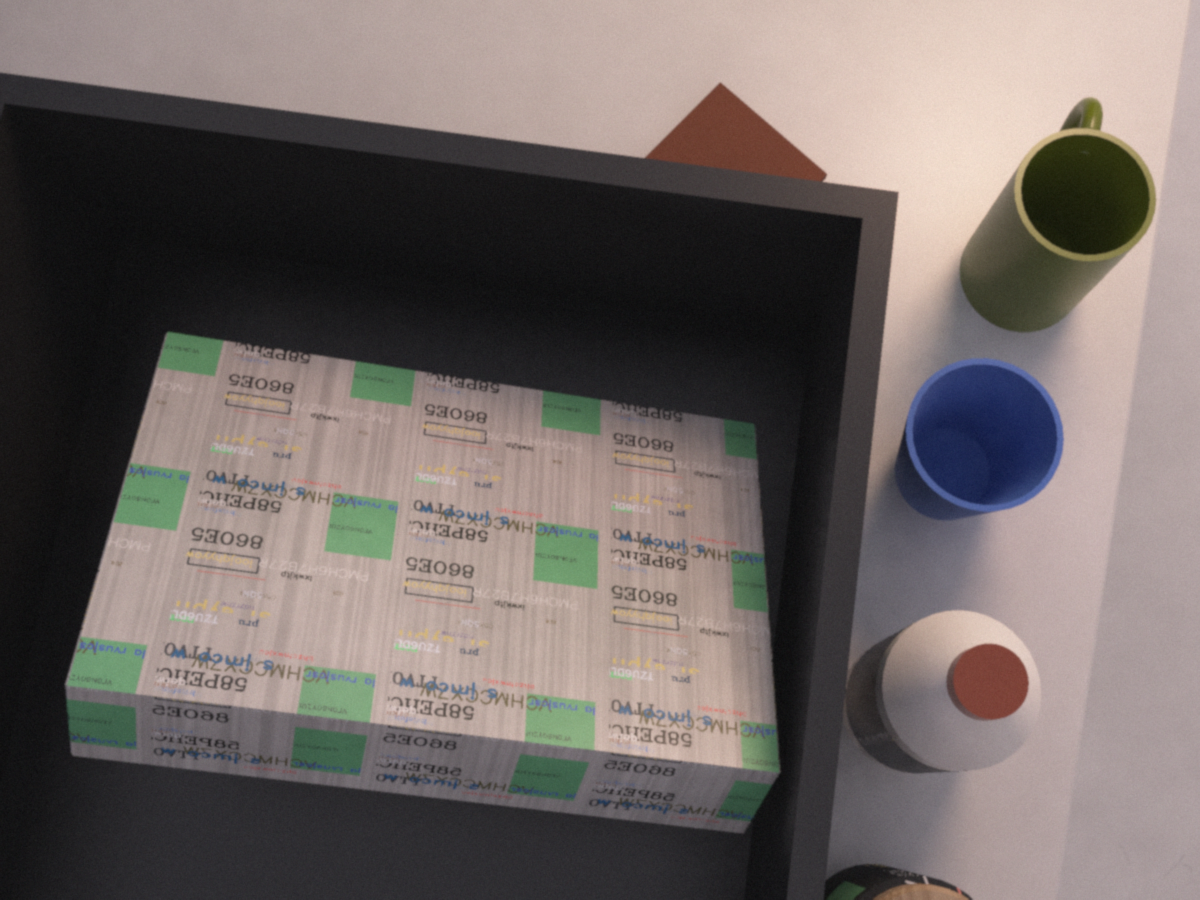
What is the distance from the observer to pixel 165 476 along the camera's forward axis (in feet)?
2.169

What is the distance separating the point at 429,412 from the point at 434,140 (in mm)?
129

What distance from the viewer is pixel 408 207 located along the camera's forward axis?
717mm

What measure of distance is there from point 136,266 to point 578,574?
1.051 ft

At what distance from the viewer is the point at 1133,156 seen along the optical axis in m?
0.719

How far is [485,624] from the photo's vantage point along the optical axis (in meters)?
0.646

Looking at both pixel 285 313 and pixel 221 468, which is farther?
pixel 285 313

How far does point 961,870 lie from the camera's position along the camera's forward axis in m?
0.758

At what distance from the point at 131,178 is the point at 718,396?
312 millimetres

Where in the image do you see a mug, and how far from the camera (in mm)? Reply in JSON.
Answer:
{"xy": [1071, 211], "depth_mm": 799}

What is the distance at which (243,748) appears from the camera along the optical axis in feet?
2.035

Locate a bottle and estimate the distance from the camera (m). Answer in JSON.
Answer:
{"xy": [943, 695], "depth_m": 0.631}

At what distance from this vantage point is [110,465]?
800mm

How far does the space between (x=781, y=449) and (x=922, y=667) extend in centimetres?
18.6

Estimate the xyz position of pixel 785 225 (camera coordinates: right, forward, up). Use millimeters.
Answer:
(81, 673, 98)

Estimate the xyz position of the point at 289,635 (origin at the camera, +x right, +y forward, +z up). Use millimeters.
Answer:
(-126, 622, -75)

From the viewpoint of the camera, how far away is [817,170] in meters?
0.832

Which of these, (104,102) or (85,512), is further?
(85,512)

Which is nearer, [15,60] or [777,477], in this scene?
[777,477]
